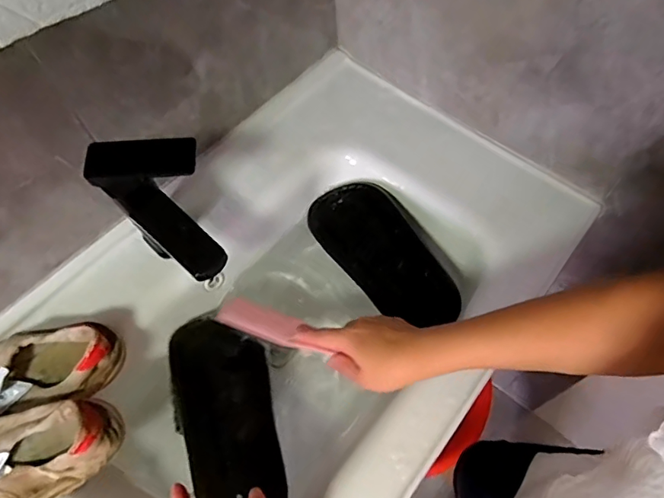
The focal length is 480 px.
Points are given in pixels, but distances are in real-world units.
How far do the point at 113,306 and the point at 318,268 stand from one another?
0.873 feet

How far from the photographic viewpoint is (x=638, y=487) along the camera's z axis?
0.234 metres

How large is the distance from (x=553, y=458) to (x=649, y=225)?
0.338 metres

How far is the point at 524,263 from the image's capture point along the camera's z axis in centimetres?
60.3

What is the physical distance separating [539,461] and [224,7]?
24.46 inches

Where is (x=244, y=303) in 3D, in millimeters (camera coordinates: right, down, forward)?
(-104, 66, 603)

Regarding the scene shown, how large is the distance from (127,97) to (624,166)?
58.9 cm

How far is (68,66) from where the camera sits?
1.631 feet

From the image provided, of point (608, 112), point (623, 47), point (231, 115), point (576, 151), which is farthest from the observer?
point (231, 115)

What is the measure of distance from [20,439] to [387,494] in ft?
1.172

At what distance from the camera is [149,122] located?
0.608 m

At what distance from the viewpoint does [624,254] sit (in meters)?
0.688

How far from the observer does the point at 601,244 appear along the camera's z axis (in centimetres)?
69.0

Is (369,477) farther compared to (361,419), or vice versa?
(361,419)

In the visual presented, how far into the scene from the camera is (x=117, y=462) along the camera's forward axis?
59.1 centimetres

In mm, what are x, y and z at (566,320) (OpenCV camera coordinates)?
(192, 58, 376)

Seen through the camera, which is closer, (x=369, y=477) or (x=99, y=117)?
(x=369, y=477)

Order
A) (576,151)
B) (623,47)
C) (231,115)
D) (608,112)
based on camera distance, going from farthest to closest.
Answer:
(231,115), (576,151), (608,112), (623,47)

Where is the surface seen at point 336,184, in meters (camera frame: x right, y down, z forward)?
(0.010, -0.093, 0.706)

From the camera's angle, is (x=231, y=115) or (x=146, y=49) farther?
(x=231, y=115)

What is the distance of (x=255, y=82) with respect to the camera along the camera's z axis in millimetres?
700

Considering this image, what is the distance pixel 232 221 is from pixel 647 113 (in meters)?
0.517

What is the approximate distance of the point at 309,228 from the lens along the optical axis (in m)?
0.695
